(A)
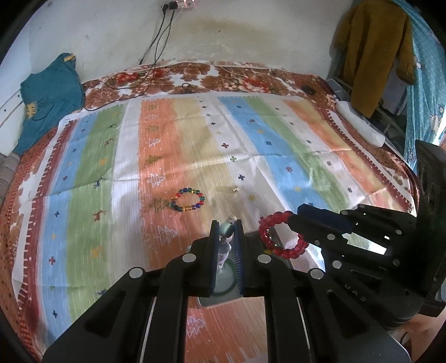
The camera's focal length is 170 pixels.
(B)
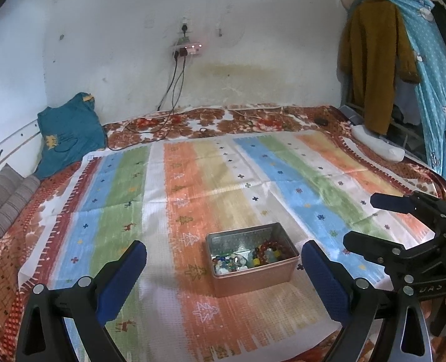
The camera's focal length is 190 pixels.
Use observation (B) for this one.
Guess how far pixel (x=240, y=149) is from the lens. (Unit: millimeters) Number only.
775
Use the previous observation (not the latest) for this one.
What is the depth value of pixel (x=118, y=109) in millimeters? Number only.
508
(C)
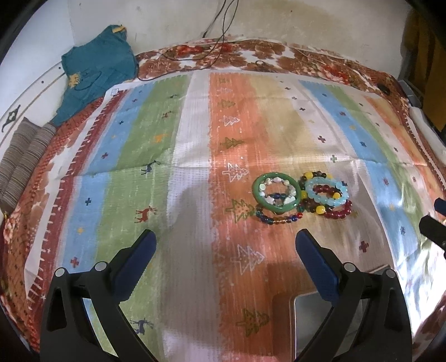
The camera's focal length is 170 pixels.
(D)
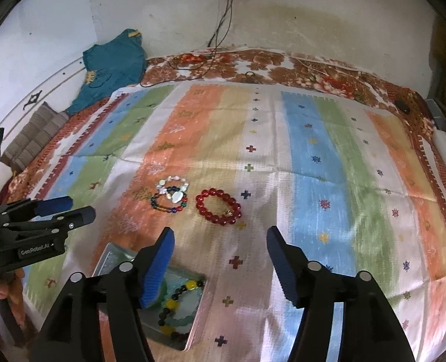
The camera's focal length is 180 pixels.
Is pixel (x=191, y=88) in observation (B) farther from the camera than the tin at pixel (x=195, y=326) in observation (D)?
yes
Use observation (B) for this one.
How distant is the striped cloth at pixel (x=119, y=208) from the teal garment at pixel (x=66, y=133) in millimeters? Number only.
693
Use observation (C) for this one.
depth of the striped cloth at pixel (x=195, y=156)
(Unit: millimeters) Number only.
287
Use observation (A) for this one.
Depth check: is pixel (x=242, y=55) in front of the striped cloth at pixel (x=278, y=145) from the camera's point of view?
no
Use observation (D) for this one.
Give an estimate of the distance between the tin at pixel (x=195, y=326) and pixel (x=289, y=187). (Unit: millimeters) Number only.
255
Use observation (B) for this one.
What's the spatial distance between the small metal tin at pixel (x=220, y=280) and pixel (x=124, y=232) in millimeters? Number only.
266
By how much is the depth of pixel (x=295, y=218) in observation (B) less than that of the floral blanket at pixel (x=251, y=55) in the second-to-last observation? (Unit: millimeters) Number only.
136
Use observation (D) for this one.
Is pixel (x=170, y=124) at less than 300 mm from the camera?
no
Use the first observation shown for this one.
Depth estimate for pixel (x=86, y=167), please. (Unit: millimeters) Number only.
336
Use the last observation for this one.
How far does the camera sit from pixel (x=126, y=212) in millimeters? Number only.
295
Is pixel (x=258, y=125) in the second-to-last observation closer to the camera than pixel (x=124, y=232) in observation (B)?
yes
